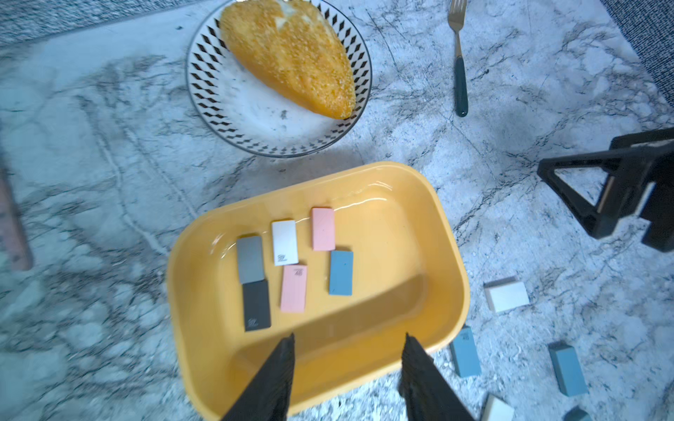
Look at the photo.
Q1. Determine whether the patterned-rim plate located at (204, 105) or the surface at (549, 88) is closer to the camera. Answer in a sentence.
A1. The patterned-rim plate located at (204, 105) is closer.

Q2. For this image, determine the depth of the surface at (383, 86). Tell me briefly.
A2. Close to 307 millimetres.

Q3. What's the camera's distance to the surface at (570, 14)? Answer in a sentence.
A3. The camera is 362 millimetres from the surface at (570, 14).

Q4. Checking: how far is the surface at (476, 359) from my camera right now? Answer in a sentence.
A4. I'd estimate 250 millimetres.

Q5. Work out how far the surface at (549, 88) is from the surface at (290, 28). Tell me briefly.
A5. Best guess: 359 millimetres.

Q6. Check whether the distance from the camera to the surface at (290, 28) is below 400 millimetres.
A6. yes

